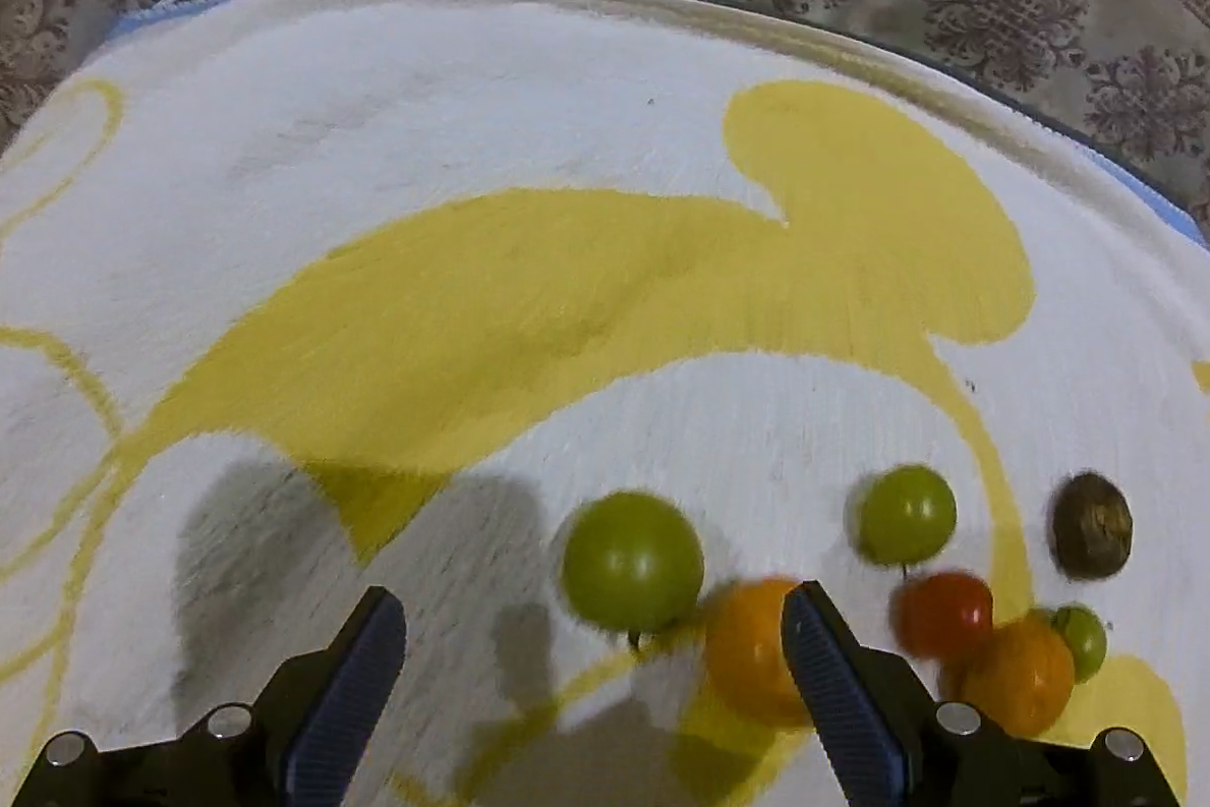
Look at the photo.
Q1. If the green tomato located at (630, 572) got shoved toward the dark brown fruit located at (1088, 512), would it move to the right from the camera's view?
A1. Yes.

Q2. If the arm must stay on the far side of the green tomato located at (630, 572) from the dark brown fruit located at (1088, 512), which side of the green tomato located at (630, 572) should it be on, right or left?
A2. Left.

